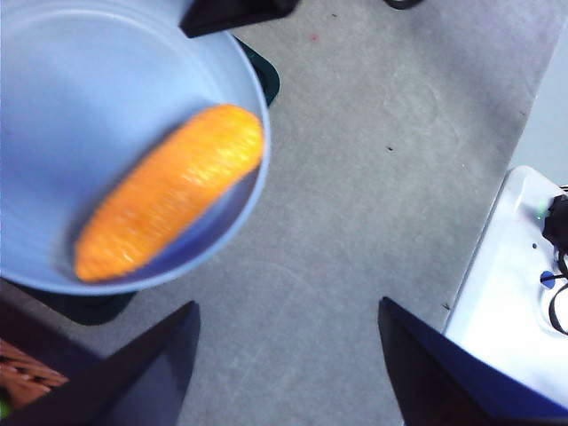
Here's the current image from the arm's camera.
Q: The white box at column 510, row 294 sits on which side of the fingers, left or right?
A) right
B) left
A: A) right
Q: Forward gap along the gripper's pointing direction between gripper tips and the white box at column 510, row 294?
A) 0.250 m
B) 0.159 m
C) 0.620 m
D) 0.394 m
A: A) 0.250 m
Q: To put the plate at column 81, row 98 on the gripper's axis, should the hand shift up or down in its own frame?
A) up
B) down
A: A) up
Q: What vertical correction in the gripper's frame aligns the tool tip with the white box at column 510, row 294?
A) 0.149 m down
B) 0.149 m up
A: A) 0.149 m down
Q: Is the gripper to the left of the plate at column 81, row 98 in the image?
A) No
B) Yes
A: A) No
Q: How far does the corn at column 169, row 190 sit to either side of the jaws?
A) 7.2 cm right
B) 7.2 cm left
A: B) 7.2 cm left
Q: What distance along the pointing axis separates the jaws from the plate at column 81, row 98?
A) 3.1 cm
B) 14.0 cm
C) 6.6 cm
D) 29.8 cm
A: B) 14.0 cm
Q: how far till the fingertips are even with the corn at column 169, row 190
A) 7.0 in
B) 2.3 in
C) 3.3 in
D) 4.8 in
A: D) 4.8 in
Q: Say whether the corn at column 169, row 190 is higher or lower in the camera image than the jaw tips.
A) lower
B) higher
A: B) higher
